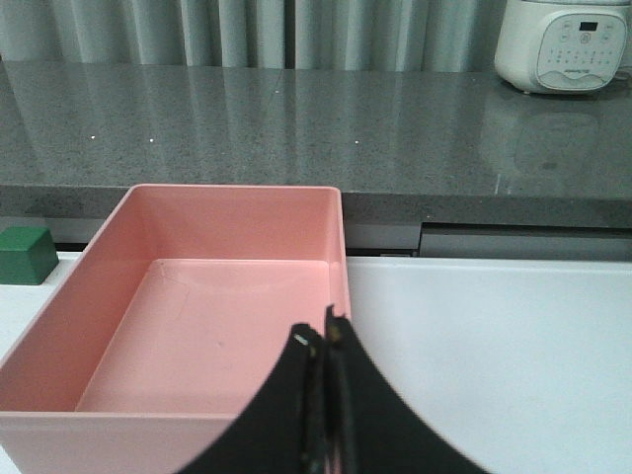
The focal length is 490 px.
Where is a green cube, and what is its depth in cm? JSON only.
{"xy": [27, 247], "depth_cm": 54.4}
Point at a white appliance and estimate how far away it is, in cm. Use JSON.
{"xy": [560, 46], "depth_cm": 87.8}
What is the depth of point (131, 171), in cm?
61.7
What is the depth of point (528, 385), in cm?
44.9
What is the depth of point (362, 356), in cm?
9.4
